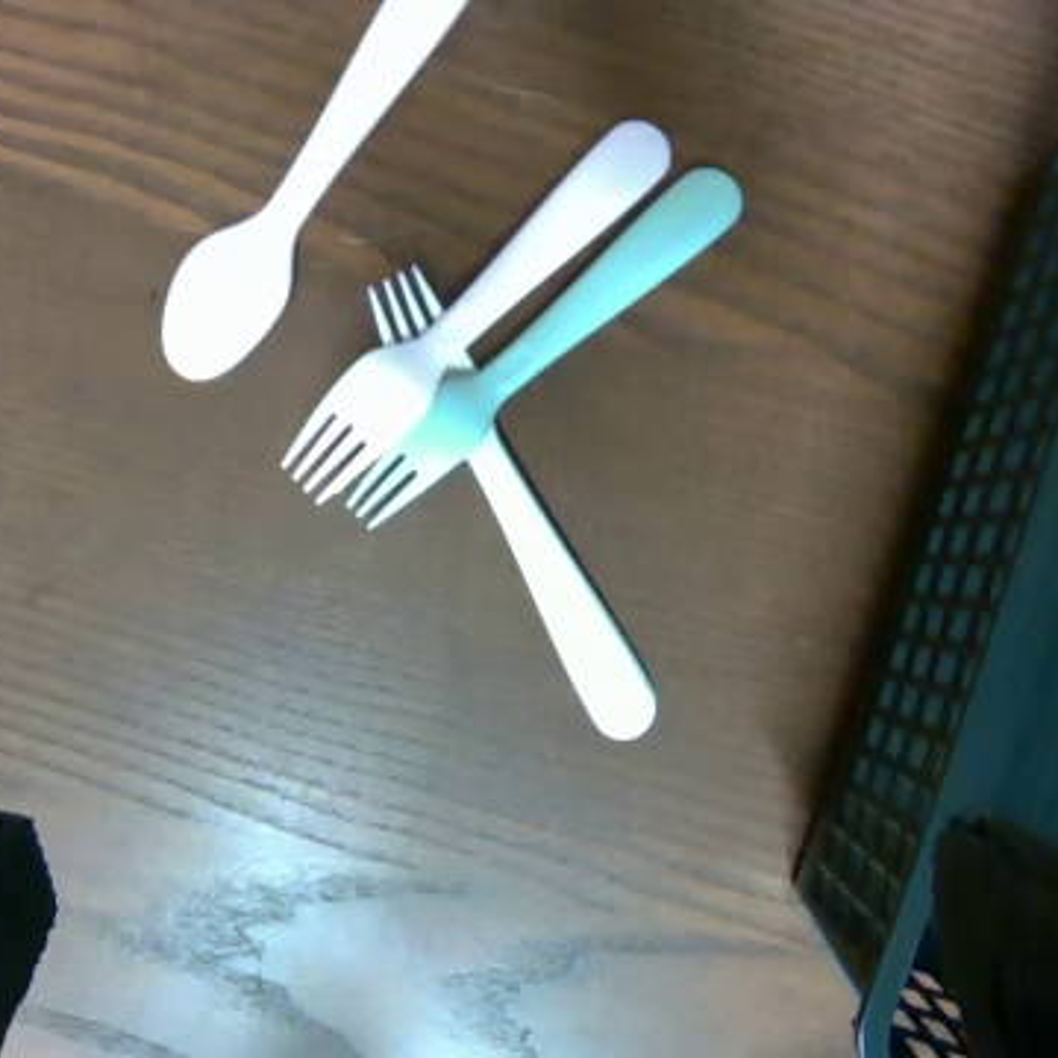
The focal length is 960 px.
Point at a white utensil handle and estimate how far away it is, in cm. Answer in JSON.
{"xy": [586, 636], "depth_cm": 30.5}
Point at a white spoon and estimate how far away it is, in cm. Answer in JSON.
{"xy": [227, 295], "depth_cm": 29.5}
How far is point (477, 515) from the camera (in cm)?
30.3
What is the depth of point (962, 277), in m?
0.31
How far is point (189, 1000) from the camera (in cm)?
29.9
